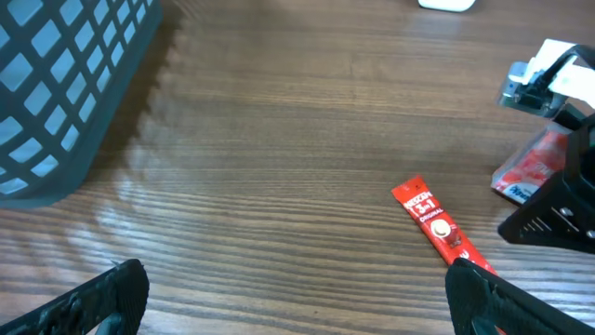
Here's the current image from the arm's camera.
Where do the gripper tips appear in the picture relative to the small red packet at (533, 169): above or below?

Below.

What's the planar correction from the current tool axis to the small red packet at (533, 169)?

Right: 21.1cm, down: 4.7cm.

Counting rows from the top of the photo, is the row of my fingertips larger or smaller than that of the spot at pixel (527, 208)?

Larger.

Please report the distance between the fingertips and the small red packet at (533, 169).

27.5cm.

